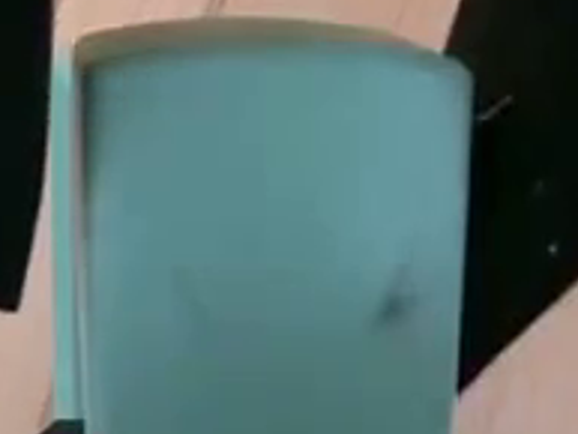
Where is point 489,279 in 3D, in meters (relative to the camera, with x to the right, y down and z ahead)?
(0.015, 0.005, 0.078)

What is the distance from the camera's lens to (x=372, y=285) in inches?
2.81

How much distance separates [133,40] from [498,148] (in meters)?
0.029

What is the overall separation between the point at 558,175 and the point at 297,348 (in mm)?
22

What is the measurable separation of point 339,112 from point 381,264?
0.45 inches

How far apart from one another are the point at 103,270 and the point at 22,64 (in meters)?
0.016

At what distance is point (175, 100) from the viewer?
2.65 inches

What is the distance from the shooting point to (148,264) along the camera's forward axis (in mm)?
68

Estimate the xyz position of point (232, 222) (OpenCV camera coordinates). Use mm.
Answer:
(-4, 0, 69)

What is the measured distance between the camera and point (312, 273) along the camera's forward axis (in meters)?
0.070

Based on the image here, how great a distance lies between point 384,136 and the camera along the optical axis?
0.231 feet

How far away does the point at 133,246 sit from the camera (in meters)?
0.068

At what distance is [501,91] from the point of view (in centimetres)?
7.9

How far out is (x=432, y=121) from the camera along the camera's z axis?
0.234ft

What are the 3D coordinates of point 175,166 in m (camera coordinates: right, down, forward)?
(-0.008, -0.004, 0.068)

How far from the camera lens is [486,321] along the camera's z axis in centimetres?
8.0
